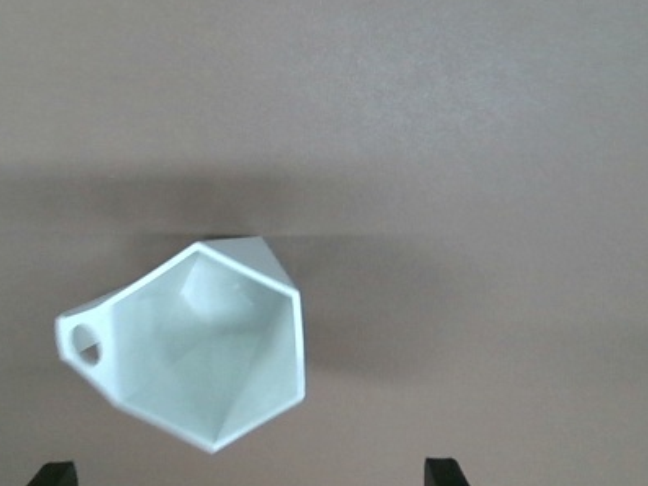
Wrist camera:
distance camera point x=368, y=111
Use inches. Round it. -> The depth is 13 in.
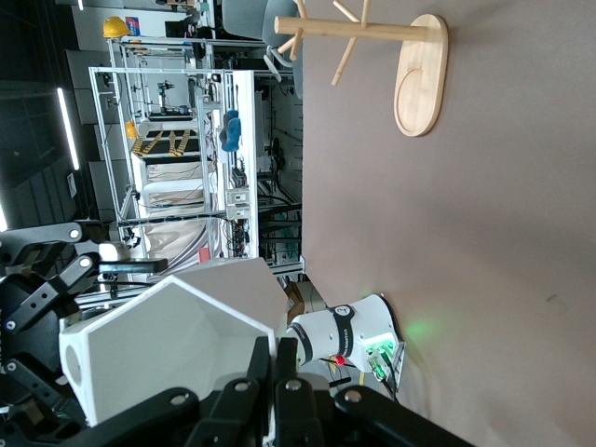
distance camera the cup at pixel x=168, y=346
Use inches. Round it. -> The depth is 7 in.
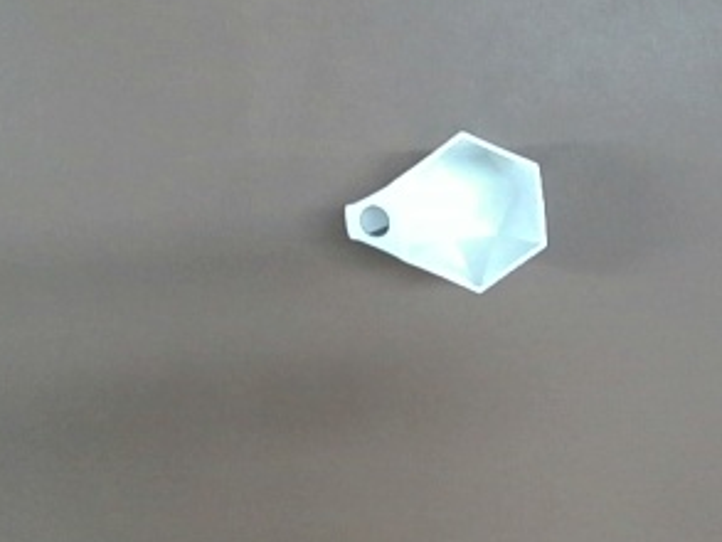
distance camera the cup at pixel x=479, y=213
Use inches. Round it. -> The depth is 22 in.
